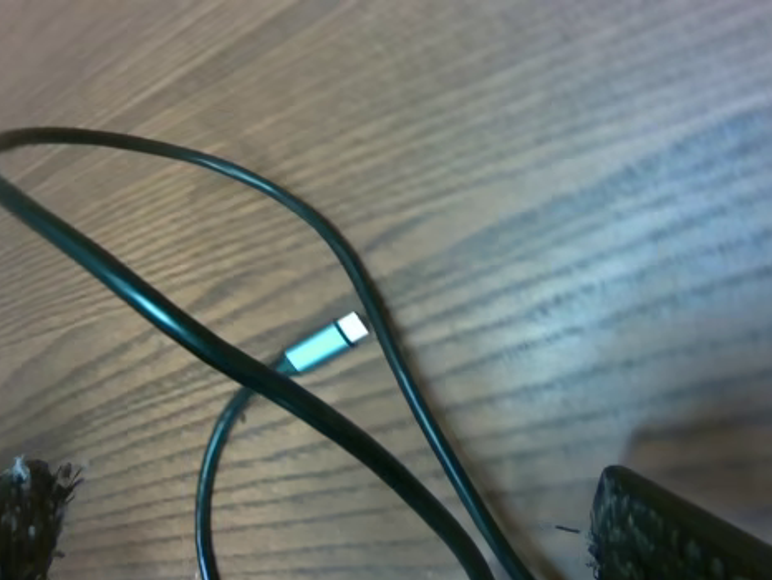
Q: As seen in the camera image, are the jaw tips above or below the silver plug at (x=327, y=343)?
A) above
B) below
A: B
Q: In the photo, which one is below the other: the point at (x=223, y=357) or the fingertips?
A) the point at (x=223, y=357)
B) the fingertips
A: B
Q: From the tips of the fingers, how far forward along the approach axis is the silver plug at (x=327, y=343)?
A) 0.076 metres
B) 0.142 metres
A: A
